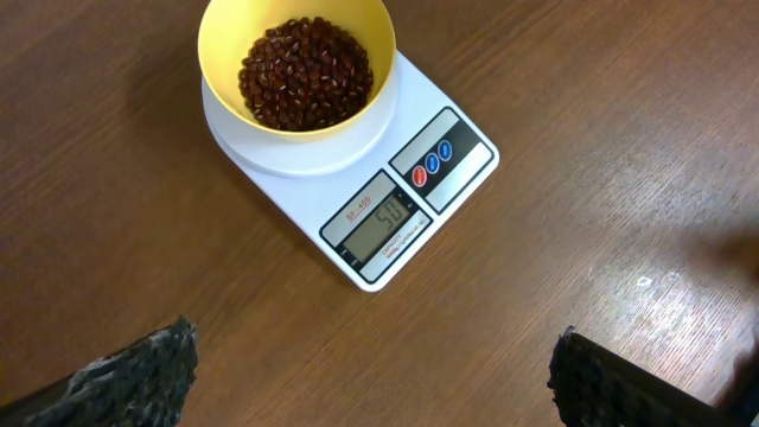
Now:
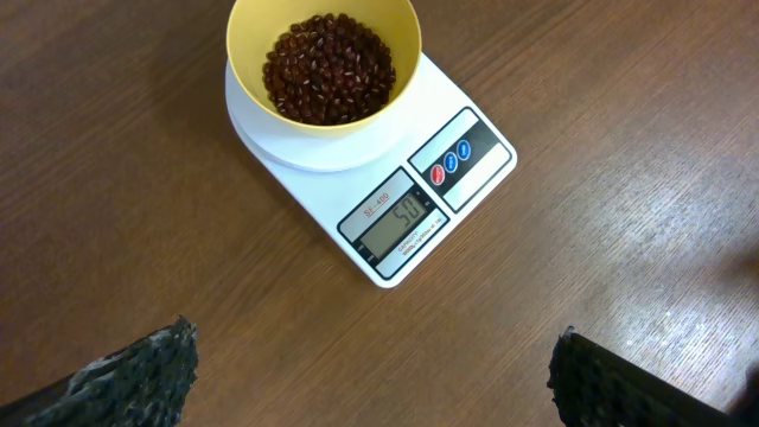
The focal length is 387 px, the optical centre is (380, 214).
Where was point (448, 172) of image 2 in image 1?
[430, 173]
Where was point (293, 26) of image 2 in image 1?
[268, 31]
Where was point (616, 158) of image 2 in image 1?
[599, 153]
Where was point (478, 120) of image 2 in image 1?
[459, 120]
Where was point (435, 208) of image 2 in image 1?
[418, 209]
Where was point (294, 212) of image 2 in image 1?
[277, 219]
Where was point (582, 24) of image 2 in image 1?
[562, 19]
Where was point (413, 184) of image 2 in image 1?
[395, 186]
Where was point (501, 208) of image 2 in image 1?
[485, 207]
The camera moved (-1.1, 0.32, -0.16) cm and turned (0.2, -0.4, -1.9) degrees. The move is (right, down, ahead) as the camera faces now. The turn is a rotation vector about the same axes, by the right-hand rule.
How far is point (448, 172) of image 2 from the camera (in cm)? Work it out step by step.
Match in image 1: (430, 173)
Lens distortion: small
Without the rotation = (430, 173) rotated by (-0.2, 0.4, 1.9) degrees = (434, 176)
Disparity in x = 434 - 448 = -14 px
Pixels from centre = 434 - 380 = 54 px
Depth = (focal length × move right - pixels from centre × move ahead) / disparity = (387 × (-1.1) - 54 × (-0.16)) / (-14) = (-425.7 - (-8.64)) / (-14) = -417.06 / (-14) = 29.8 cm
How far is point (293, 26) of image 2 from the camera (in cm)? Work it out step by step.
Match in image 1: (268, 31)
Lens distortion: small
Without the rotation = (268, 31) rotated by (-0.2, 0.4, 1.9) degrees = (277, 29)
Disparity in x = 277 - 293 = -16 px
Pixels from centre = 277 - 380 = -103 px
Depth = (focal length × move right - pixels from centre × move ahead) / disparity = (387 × (-1.1) - (-103) × (-0.16)) / (-16) = (-425.7 - 16.48) / (-16) = -442.18 / (-16) = 27.6 cm
